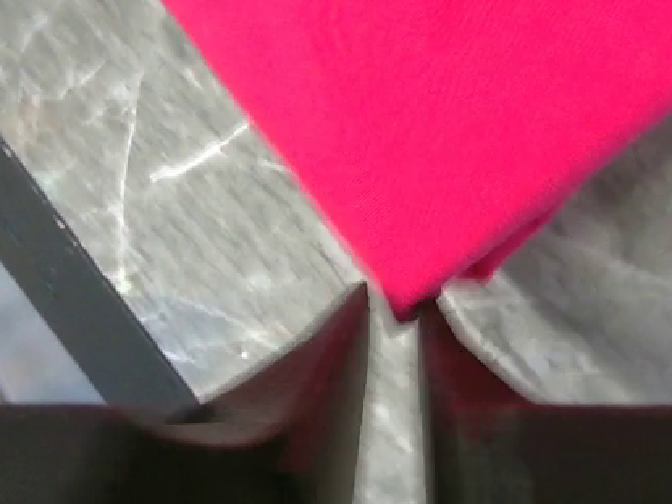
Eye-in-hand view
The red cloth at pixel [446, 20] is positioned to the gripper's right.
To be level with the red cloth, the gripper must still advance 3.2 cm.
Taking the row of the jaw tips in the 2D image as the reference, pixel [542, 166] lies above it.
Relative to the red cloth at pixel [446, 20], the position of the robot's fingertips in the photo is lower.
